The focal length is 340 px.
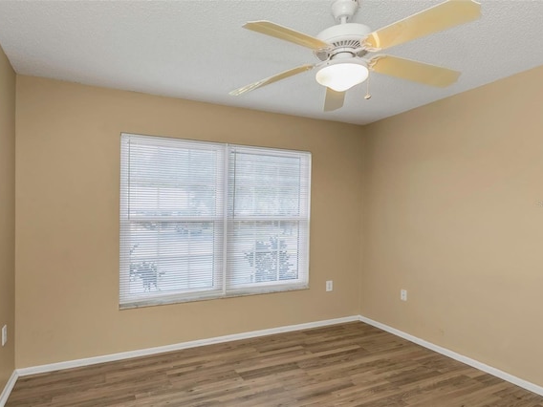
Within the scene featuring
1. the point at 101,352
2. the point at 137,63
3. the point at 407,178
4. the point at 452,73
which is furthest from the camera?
the point at 407,178

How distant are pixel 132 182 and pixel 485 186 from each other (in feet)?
10.0

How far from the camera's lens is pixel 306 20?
1862mm

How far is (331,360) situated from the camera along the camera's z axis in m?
3.03

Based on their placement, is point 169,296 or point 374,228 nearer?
point 169,296

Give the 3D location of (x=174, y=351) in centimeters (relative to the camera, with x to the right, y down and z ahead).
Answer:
(-91, 138, 313)

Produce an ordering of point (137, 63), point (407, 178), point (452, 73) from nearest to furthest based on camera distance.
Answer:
point (452, 73) < point (137, 63) < point (407, 178)

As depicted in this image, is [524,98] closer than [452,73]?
No

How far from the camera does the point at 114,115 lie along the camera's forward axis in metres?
2.94

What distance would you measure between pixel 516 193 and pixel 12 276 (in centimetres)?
396

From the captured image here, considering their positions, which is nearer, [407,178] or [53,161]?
[53,161]

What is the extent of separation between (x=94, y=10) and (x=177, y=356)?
8.89ft

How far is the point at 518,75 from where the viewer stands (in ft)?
8.65

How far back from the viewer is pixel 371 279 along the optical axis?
404 centimetres

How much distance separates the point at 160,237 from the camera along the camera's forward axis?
10.3 ft

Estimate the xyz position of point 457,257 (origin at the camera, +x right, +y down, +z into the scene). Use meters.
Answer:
(1.69, 0.49, 3.12)

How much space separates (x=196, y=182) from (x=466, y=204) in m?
2.48

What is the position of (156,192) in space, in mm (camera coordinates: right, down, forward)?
(-1069, -101, 3106)

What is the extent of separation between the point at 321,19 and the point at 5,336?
2.94 m

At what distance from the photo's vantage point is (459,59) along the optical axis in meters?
2.37

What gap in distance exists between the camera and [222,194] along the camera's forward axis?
341 cm

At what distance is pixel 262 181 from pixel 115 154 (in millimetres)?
1458

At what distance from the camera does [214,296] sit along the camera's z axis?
336 cm
